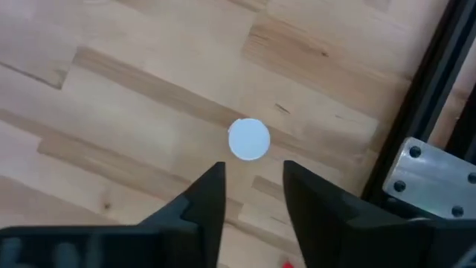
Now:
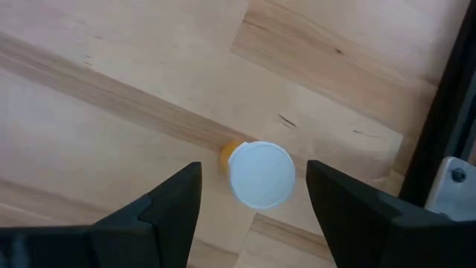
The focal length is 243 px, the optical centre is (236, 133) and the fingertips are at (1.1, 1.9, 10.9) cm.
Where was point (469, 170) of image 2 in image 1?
[425, 148]
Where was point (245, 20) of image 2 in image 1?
[251, 32]
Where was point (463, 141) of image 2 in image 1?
[425, 124]
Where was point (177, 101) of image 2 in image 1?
[200, 93]
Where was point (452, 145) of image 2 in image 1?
[414, 127]
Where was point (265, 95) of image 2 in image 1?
[266, 89]
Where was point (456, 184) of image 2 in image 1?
[412, 159]
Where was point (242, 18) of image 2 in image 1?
[248, 31]
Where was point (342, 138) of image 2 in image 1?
[326, 122]
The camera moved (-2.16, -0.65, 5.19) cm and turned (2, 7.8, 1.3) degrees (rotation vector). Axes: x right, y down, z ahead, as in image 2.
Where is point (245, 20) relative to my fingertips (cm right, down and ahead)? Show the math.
Match in image 1: (251, 32)
Lens distortion: small
With the camera's turn undone = (251, 32) rotated by (-2, -7.8, -1.3) degrees = (216, 42)
Disparity in x = 216 - 245 = -29 px
Pixels from centre = 216 - 236 = -20 px
Depth = (focal length × move right - pixels from centre × move ahead) / disparity = (243 × (-2.16) - (-20) × 5.19) / (-29) = (-524.88 - (-103.8)) / (-29) = -421.08 / (-29) = 14.5 cm
Right of the camera = (x - centre x) × depth / focal length = (245 - 236) × 14.5 / 243 = 0.5 cm
Down from the camera = (y - centre y) × depth / focal length = (20 - 133) × 14.5 / 243 = -6.7 cm
Offset = (right, down, depth) - fingertips = (0.5, -6.7, 14.5) - (1.1, 1.9, 10.9) = (-0.6, -8.6, 3.6) cm
Between the fingers? no
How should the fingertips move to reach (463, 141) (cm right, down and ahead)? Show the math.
Match in image 1: (425, 124)
Lens distortion: small
With the camera's turn undone = (425, 124) rotated by (-2, -7.8, -1.3) degrees = (376, 129)
Disparity in x = 376 - 463 = -87 px
Pixels from centre = 376 - 236 = 140 px
Depth = (focal length × move right - pixels from centre × move ahead) / disparity = (243 × (-2.16) - 140 × 5.19) / (-87) = (-524.88 - 726.6) / (-87) = -1251.48 / (-87) = 14.4 cm
Right of the camera ≈ 13.6 cm
Down from the camera ≈ 0.5 cm
Offset = (right, down, depth) - fingertips = (13.6, 0.5, 14.4) - (1.1, 1.9, 10.9) = (12.5, -1.4, 3.5) cm
Between the fingers? no
